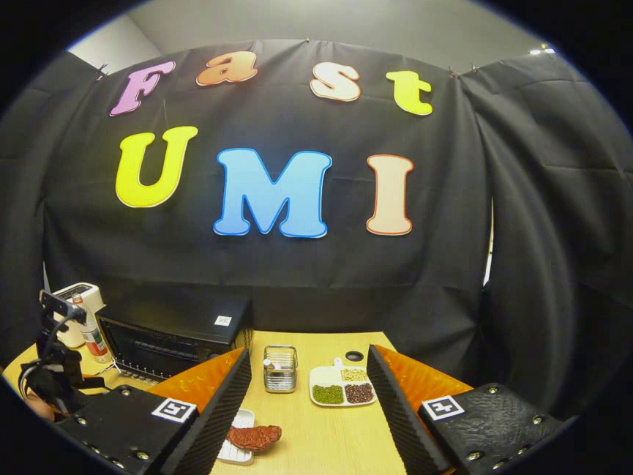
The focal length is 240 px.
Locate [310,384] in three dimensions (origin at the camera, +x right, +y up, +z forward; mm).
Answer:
(-10, -372, 427)

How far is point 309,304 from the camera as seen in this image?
0.707 meters

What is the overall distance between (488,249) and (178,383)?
35.51 inches

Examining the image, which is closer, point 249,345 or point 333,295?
point 249,345

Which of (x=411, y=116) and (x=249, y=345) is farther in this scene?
(x=411, y=116)

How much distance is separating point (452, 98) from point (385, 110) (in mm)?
357

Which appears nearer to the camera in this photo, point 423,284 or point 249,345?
point 249,345

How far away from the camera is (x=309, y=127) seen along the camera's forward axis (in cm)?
66.4

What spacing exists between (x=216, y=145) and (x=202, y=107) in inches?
7.70

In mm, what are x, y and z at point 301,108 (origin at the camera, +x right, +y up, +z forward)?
(-42, 478, 655)

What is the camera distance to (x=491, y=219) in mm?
661

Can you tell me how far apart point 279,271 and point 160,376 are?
19.08 inches

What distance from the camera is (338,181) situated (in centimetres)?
68.8

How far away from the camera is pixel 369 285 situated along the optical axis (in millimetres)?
720

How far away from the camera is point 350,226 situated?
702 mm

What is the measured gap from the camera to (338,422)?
0.314 m

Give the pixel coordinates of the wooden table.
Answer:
[320, 452]

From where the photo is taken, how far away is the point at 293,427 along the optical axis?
299 millimetres
